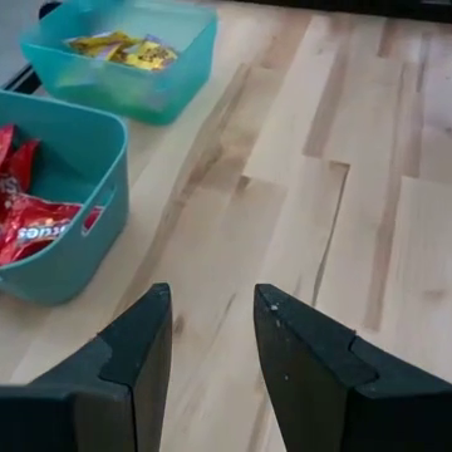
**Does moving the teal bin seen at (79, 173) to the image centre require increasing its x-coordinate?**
yes

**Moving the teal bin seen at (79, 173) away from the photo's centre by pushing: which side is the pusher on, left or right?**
right

